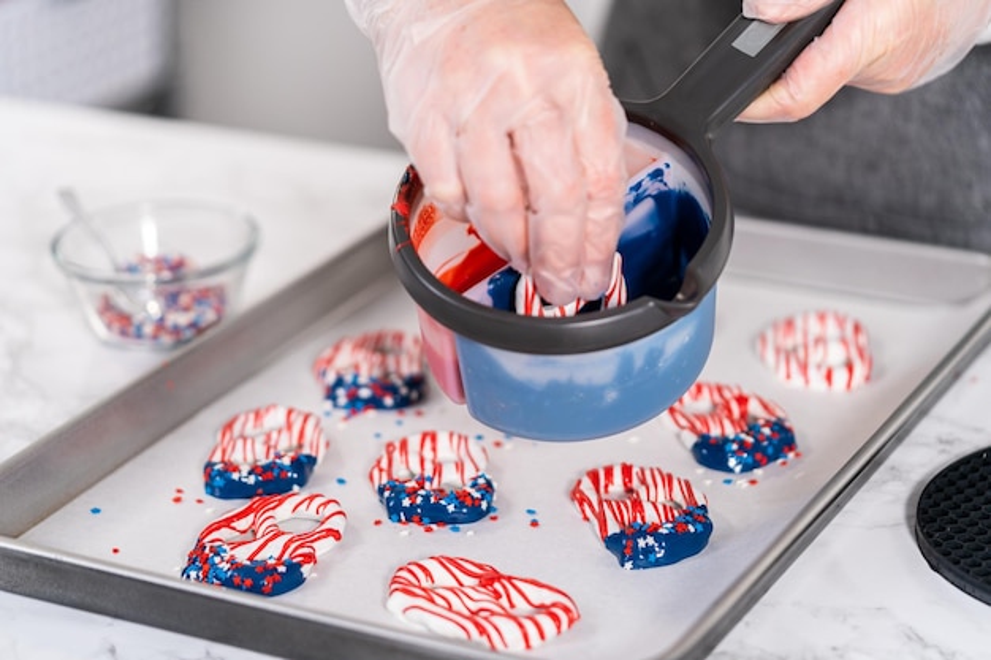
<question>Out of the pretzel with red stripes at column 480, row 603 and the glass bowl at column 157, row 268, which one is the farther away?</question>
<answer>The glass bowl.</answer>
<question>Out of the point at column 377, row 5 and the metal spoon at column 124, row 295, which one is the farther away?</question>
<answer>The metal spoon at column 124, row 295.</answer>
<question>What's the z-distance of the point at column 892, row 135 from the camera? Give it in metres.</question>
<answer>It's about 1.147 metres away.</answer>
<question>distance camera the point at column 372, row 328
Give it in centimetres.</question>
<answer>Depth: 108.0 centimetres.</answer>
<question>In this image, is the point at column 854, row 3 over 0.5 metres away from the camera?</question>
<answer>Yep.</answer>
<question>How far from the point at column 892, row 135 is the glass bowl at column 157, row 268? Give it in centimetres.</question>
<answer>Around 40.1 centimetres, point to point.</answer>
